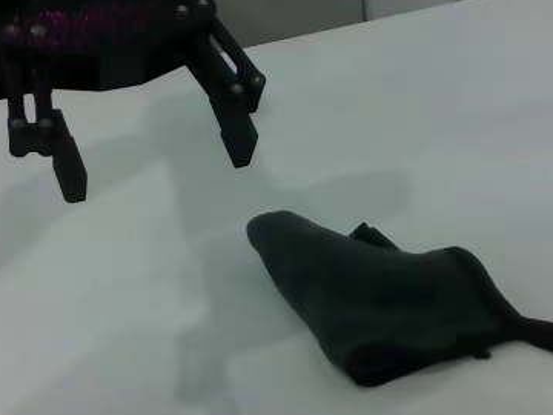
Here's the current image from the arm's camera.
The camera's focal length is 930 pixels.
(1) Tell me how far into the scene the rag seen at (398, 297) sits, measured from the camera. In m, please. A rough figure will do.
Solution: 0.44 metres.
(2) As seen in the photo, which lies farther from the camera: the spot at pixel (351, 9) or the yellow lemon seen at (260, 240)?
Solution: Not in this picture.
